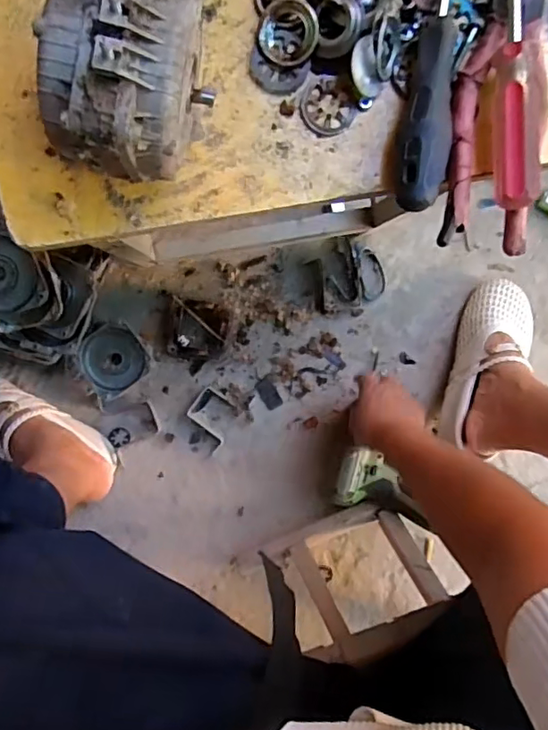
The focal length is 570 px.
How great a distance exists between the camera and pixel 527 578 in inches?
12.76

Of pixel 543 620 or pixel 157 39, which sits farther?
pixel 543 620

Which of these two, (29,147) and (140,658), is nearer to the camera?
(29,147)

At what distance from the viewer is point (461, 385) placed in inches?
28.90

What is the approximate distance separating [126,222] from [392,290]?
51.4 cm

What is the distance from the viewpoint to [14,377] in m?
0.745

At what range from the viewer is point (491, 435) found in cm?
67.9

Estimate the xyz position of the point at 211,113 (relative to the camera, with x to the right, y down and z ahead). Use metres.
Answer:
(-0.035, -0.141, 0.318)

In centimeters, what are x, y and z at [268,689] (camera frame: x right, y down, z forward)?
(-0.4, 24.3, 42.5)

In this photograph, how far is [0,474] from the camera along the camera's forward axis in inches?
17.43

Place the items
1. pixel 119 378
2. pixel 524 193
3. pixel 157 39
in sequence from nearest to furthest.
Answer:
pixel 157 39 → pixel 524 193 → pixel 119 378

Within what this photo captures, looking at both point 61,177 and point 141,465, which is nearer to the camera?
point 61,177

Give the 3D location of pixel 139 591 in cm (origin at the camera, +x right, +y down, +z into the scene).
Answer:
(-9.8, 16.5, 41.2)

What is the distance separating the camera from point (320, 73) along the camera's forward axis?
319 mm

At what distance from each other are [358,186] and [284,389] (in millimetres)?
463

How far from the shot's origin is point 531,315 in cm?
77.7

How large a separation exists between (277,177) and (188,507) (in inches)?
21.87

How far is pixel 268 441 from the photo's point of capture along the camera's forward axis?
30.67 inches

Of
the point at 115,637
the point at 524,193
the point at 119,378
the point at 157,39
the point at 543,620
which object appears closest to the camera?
the point at 157,39

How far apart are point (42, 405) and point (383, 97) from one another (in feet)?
1.827

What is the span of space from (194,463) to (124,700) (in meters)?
0.415

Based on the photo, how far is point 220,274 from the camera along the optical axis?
75.1cm

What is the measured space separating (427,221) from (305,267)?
0.603ft
